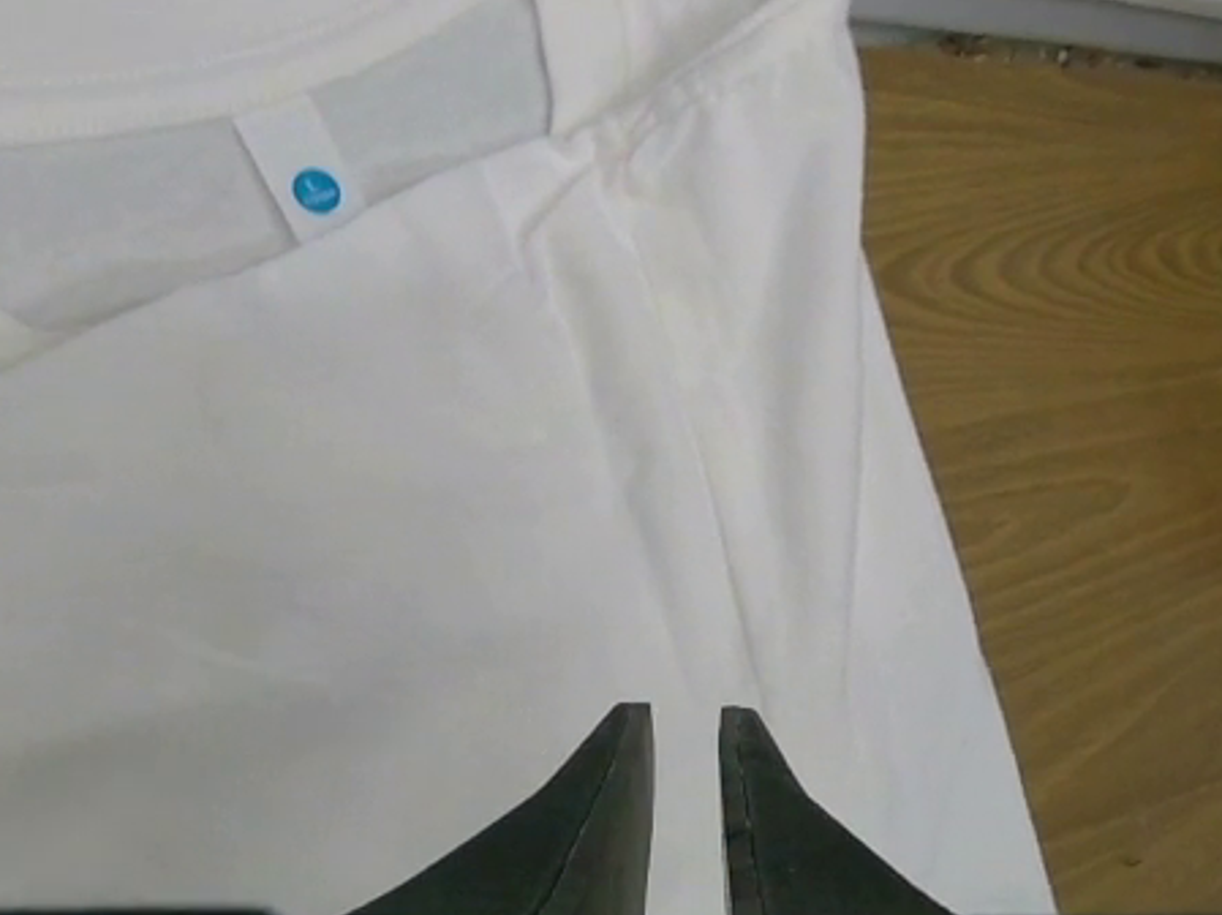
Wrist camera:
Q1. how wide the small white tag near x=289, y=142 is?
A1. 1.5 cm.

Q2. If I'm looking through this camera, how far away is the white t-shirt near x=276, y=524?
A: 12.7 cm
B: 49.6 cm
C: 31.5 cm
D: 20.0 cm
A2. D: 20.0 cm

